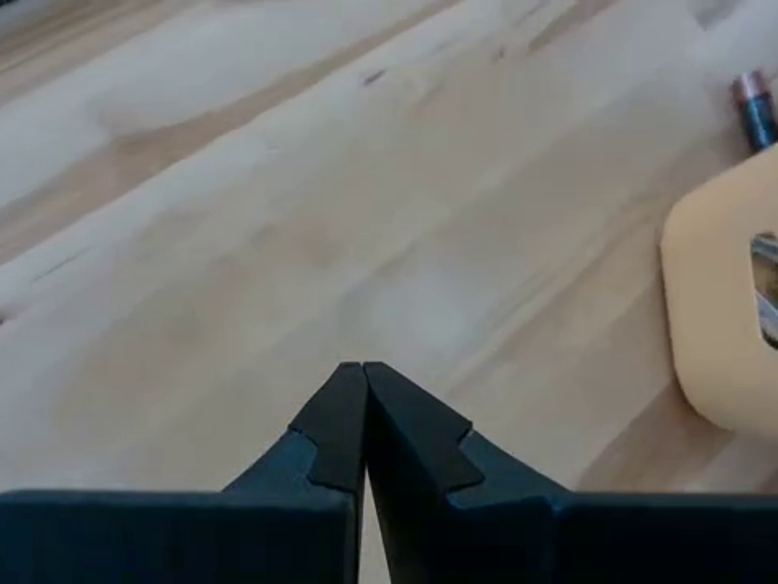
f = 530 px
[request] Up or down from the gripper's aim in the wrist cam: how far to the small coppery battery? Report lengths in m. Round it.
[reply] You need 0.06 m up.
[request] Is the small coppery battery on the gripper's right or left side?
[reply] Right for the small coppery battery.
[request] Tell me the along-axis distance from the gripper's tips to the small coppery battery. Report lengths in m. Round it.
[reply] Looks like 0.23 m.
